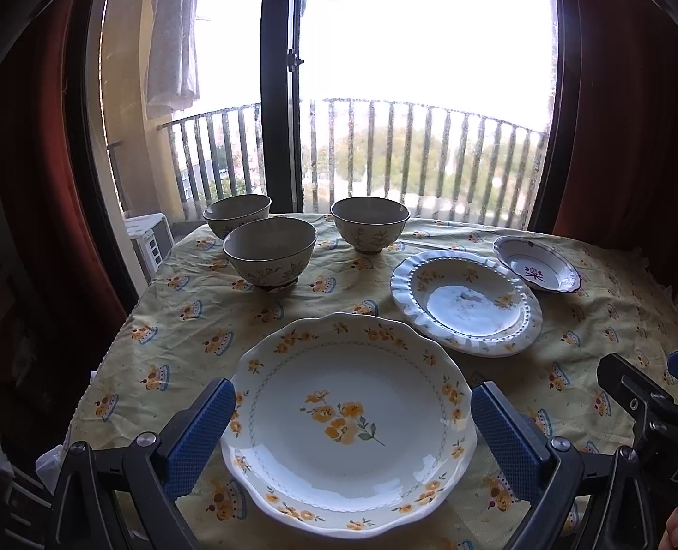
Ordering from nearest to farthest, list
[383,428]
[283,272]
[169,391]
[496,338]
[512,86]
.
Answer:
[383,428] → [169,391] → [496,338] → [283,272] → [512,86]

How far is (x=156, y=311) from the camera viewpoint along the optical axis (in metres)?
0.34

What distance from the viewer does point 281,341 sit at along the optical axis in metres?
0.27

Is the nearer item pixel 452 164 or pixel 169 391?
pixel 169 391

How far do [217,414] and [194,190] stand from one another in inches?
100.55

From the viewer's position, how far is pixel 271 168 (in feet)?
2.23

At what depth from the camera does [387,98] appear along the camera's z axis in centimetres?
62.7

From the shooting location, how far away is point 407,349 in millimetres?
269

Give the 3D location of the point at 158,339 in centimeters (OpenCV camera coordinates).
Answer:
(-23.2, 7.7, 30.3)

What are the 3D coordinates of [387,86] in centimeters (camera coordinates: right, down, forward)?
(11.6, -48.8, 60.8)

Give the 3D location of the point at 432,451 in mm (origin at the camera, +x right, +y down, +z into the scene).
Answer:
(75, 142, 187)

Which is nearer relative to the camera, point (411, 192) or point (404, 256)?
point (404, 256)

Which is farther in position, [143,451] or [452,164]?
[452,164]

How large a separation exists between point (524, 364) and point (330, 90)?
0.72 meters

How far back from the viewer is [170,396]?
0.24 meters

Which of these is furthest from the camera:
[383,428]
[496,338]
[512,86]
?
[512,86]

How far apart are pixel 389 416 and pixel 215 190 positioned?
2371 mm

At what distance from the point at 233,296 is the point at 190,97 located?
3.768 feet

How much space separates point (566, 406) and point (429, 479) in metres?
0.19

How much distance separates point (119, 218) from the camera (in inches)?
37.29

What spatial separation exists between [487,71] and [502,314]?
66.0 cm

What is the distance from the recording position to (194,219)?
2396 millimetres

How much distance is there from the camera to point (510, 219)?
773mm
